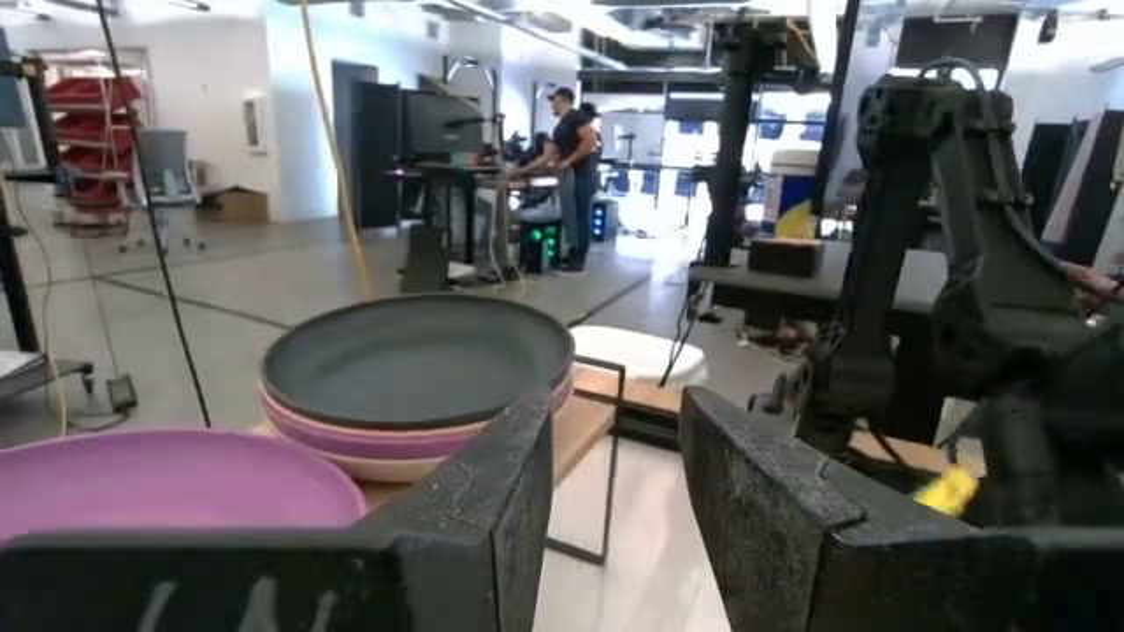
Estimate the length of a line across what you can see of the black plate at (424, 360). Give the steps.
Actual size ≈ 19.0 cm
Opposite edges: (264, 361), (569, 361)
Apparent size = 569 − 264 = 305 px
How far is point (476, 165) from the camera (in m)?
4.14
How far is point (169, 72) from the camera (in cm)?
522.9
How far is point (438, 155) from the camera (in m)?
3.96
